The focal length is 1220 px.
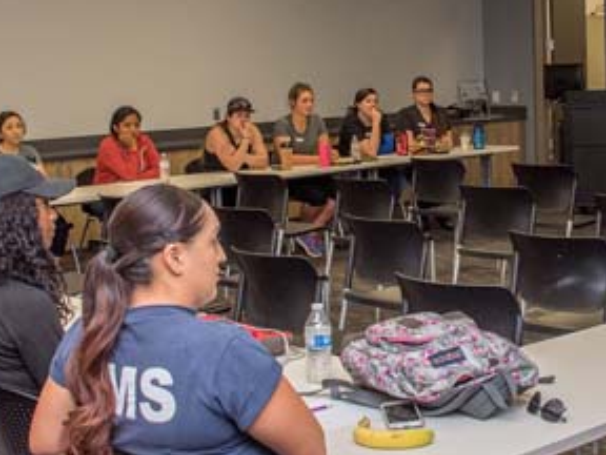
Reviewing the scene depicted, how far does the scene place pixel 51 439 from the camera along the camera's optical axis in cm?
256

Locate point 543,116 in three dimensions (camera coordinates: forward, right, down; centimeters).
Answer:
(1364, 273, -125)

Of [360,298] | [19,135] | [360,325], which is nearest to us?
[360,298]

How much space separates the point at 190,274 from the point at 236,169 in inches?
247

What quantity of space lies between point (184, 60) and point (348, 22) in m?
2.13

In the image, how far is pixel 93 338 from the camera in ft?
7.98

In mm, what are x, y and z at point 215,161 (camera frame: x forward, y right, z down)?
(9172, -642, -496)

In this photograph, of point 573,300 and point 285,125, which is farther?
point 285,125

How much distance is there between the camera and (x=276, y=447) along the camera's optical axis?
2.41 m

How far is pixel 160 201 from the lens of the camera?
2470 mm

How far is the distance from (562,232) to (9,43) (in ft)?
16.0

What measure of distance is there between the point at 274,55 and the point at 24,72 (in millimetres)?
2680

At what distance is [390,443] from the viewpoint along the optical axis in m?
2.59

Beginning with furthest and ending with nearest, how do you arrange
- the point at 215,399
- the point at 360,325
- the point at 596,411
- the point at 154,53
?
the point at 154,53 > the point at 360,325 > the point at 596,411 > the point at 215,399

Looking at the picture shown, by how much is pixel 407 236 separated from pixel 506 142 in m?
8.31

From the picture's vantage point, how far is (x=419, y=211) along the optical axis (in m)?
8.23

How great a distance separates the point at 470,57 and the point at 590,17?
1.76 m

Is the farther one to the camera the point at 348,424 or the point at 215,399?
the point at 348,424

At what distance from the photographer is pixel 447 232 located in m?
8.62

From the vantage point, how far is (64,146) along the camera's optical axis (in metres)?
10.7

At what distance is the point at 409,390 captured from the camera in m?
2.80

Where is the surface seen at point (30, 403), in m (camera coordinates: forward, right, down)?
(3.04, -0.65, 0.42)

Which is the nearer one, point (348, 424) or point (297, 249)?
point (348, 424)
